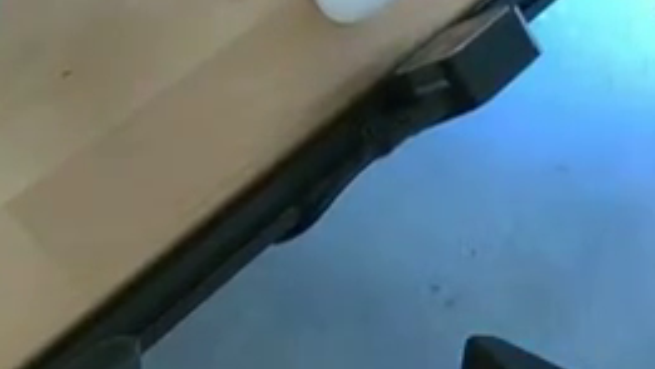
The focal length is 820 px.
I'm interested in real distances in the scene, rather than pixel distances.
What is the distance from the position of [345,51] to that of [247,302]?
864mm

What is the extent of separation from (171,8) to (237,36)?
3.1 cm

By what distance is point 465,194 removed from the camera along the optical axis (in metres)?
1.442

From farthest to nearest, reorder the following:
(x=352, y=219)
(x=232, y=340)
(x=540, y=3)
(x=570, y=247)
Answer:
(x=570, y=247) → (x=352, y=219) → (x=232, y=340) → (x=540, y=3)

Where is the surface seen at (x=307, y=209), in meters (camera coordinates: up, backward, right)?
(-0.011, -0.352, -0.010)

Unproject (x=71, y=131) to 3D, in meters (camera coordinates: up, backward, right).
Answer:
(0.021, -0.309, -0.100)

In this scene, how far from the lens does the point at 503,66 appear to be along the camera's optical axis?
349 mm

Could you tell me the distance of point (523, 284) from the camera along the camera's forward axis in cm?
146.9

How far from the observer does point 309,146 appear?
14.25 inches

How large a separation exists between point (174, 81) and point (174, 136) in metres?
0.023

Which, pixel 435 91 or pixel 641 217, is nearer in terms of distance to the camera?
pixel 435 91

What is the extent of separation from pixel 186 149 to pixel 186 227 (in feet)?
0.106

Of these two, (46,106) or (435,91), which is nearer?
(46,106)

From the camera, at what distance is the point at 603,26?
1666 mm

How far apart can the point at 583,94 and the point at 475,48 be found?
134.1 cm

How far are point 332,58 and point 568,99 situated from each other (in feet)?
4.261

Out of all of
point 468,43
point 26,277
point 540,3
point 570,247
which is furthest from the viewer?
point 570,247

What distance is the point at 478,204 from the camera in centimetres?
145.2

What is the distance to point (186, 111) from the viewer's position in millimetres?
335

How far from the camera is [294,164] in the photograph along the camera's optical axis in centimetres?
35.3

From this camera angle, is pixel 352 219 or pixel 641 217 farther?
pixel 641 217

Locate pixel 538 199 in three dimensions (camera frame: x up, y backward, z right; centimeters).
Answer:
(-2.9, -151.9, 37.0)

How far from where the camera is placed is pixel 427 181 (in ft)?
4.614
